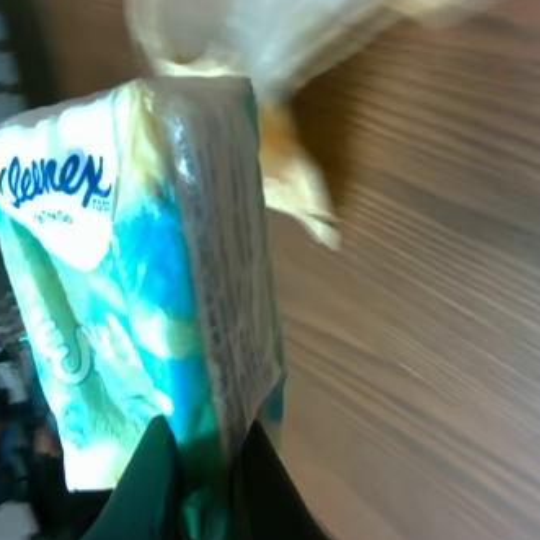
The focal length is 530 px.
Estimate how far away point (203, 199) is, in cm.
7.4
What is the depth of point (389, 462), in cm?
27.5
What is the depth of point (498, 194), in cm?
16.9
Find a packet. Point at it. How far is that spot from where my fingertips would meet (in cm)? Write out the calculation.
Where the fingertips would meet: at (221, 446), depth ≈ 9.5 cm
Packet: at (116, 172), depth ≈ 7.3 cm
Ahead = object depth − fingertip depth = 7.3 − 9.5 = -2.2 cm
Right of the fingertips ≈ -1.4 cm
Down from the fingertips ≈ -4.6 cm
Distance = √(ahead² + right² + down²) = √((-2.2)² + (-1.4)² + (-4.6)²) = 5.3 cm
